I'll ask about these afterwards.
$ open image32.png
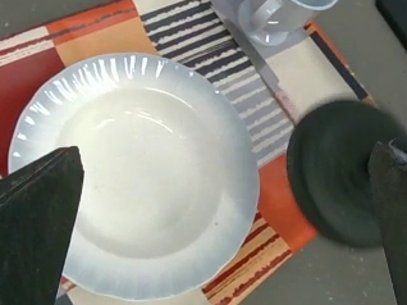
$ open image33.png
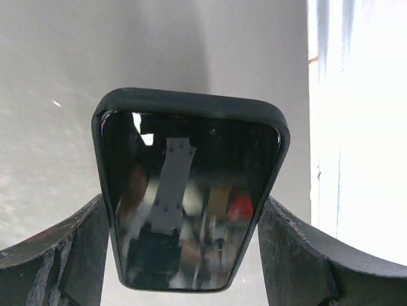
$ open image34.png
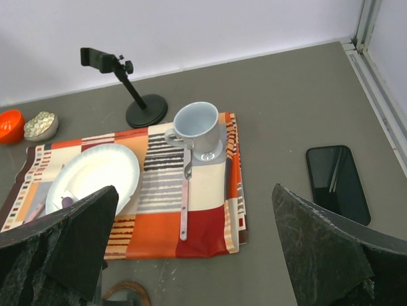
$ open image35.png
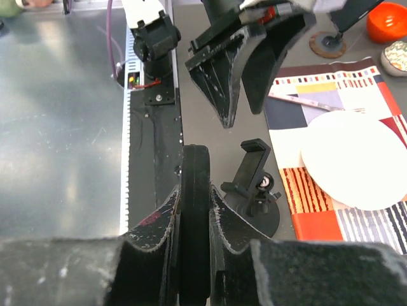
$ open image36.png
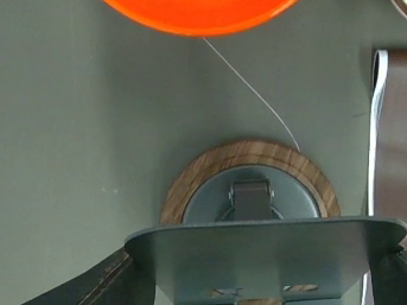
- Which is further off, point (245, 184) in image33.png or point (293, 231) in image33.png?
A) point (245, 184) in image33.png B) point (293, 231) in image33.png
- A
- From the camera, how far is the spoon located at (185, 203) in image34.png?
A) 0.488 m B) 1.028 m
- A
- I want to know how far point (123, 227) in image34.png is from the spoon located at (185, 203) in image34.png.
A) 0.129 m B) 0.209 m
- A
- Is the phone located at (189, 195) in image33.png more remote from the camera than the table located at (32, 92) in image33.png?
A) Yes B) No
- B
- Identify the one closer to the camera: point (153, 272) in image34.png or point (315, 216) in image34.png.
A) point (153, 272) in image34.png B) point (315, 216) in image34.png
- B
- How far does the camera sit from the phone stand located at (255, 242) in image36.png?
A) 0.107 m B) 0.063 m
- A
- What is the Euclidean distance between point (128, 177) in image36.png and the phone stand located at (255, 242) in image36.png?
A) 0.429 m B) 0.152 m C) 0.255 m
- B
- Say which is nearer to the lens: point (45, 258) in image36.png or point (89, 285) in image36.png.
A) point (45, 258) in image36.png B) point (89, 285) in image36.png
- B
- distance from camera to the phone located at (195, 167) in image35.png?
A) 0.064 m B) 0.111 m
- B
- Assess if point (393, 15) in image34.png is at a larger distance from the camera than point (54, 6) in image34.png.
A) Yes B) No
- B
